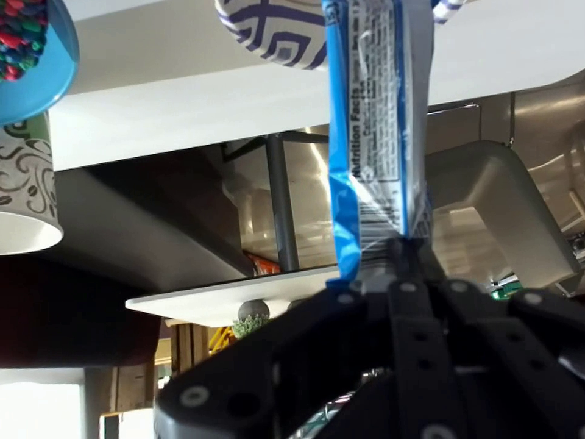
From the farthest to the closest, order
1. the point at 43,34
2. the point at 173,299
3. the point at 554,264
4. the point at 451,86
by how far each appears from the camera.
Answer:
the point at 554,264 → the point at 173,299 → the point at 451,86 → the point at 43,34

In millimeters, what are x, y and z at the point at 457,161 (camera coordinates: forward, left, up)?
(1264, -479, 167)

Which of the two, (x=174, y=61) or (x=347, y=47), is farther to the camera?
(x=174, y=61)

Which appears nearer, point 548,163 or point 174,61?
point 174,61

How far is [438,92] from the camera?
0.389 metres

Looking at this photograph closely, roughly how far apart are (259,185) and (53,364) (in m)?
1.177

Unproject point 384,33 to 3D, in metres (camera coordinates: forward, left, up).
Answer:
(0.151, -0.032, 0.064)

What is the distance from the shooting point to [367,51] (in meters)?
0.152

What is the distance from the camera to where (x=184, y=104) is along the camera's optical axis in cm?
36.7

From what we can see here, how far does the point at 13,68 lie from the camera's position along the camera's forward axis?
0.248m

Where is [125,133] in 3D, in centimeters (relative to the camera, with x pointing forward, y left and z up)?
(39.8, 14.4, 7.4)

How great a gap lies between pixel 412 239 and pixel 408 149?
0.032m

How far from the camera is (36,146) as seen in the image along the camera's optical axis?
0.962 ft

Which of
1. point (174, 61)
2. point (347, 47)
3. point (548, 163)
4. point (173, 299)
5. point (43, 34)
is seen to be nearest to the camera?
point (347, 47)

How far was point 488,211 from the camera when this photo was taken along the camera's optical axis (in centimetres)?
136.7

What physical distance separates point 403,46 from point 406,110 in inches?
0.86

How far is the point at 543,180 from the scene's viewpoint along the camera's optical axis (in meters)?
2.582

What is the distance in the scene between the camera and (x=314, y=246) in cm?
322.9

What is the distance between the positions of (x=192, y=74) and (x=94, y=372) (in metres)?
1.879

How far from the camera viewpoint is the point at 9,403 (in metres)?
1.591

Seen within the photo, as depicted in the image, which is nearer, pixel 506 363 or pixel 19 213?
pixel 506 363

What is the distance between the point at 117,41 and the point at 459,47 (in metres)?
0.244

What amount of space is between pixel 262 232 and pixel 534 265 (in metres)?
1.815
